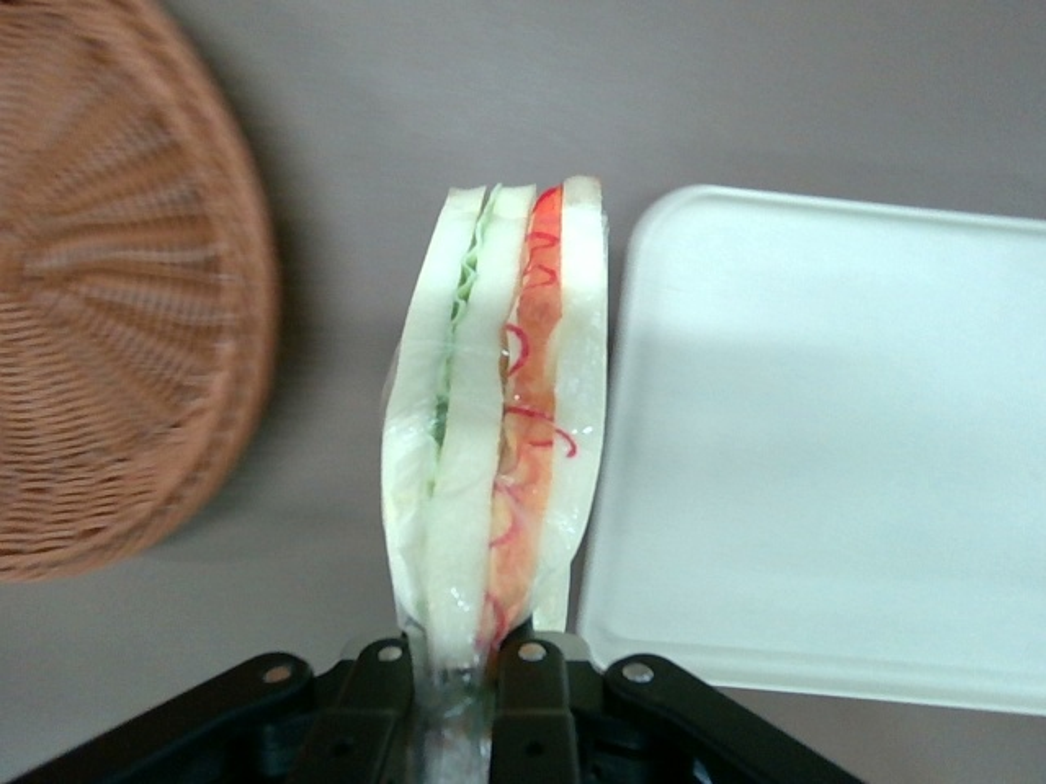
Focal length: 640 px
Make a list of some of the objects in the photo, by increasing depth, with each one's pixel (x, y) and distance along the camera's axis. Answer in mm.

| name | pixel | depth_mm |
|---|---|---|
| brown wicker basket | [138, 267] | 292 |
| white plastic tray | [824, 472] | 333 |

